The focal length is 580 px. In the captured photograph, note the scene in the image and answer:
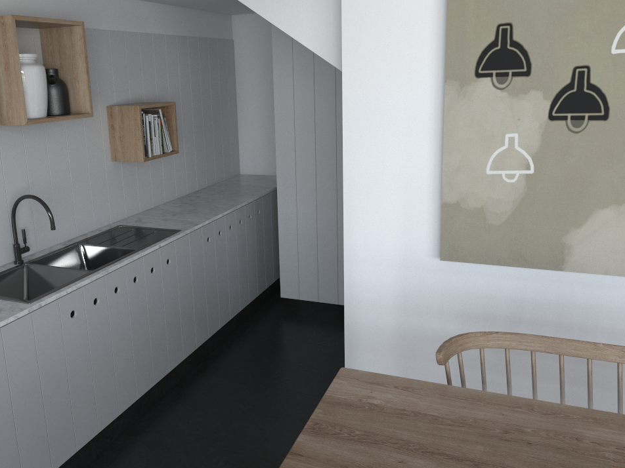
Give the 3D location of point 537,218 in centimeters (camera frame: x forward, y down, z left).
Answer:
(247, -7, -93)

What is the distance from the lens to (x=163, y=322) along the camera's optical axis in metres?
3.25

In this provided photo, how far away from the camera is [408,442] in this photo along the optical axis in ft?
4.83

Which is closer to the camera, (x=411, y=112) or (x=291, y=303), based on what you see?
(x=411, y=112)

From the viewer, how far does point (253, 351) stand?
3851 mm

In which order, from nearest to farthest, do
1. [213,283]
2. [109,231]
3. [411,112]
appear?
[411,112], [109,231], [213,283]

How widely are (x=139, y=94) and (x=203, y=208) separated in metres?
0.88

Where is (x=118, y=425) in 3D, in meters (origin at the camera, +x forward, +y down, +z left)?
(2.96, 0.97, 0.98)

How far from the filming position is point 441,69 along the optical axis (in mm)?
2489

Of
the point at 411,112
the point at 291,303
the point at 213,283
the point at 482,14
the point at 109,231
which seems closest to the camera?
the point at 482,14

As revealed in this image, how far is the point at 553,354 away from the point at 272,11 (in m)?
2.08

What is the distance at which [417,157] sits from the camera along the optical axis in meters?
2.62

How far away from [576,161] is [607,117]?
0.20m

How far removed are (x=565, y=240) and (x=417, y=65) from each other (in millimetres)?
963

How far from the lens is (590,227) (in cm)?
241

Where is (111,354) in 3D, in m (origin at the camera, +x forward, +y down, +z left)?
(2.84, 0.59, 0.99)

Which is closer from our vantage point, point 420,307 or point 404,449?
point 404,449

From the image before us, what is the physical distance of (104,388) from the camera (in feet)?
9.24

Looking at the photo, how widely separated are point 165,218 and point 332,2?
1.76m

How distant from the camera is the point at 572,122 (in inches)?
91.6

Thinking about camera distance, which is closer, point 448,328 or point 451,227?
point 451,227

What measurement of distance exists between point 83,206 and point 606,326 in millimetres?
2774

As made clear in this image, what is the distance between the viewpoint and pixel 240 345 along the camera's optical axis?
3.94 m
